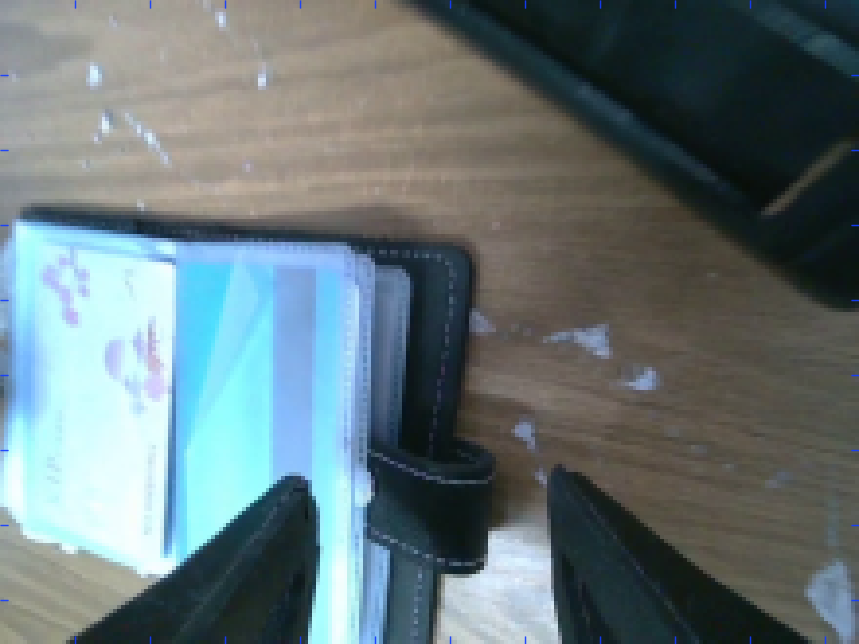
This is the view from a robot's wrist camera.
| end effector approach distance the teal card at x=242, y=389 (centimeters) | 3.1 |
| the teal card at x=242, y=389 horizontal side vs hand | left |
